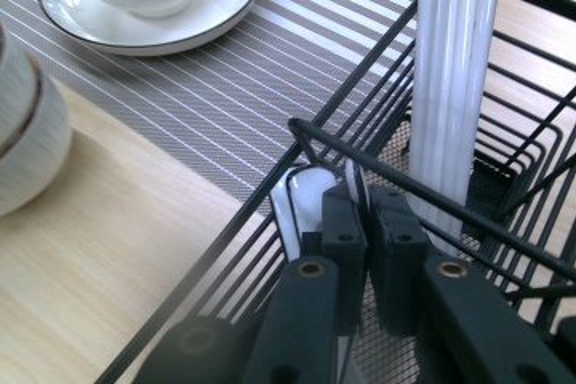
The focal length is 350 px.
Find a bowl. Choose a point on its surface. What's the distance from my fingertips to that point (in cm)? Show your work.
Where the fingertips would meet: at (356, 211), depth ≈ 11.2 cm
Bowl: at (24, 170), depth ≈ 18.6 cm
Forward = object depth - fingertip depth = 18.6 - 11.2 = 7.4 cm
Right of the fingertips ≈ -17.3 cm
Down from the fingertips ≈ -1.8 cm
Total distance = √(forward² + right² + down²) = √(7.4² + (-17.3)² + (-1.8)²) = 18.9 cm
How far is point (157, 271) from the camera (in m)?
0.212
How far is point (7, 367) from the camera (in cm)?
18.7
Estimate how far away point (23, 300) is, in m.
0.202
